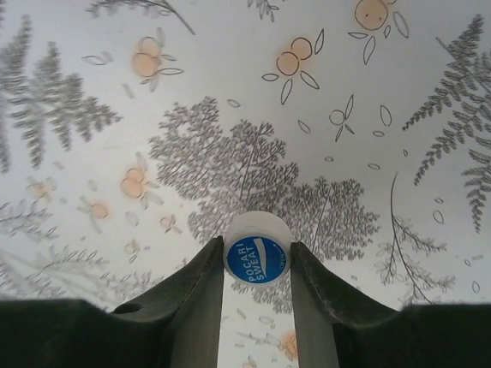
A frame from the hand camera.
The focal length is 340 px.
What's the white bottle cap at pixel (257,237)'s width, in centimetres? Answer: My estimate is 2.7 cm.
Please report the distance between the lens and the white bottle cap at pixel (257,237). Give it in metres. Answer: The camera is 0.136 m from the white bottle cap at pixel (257,237).
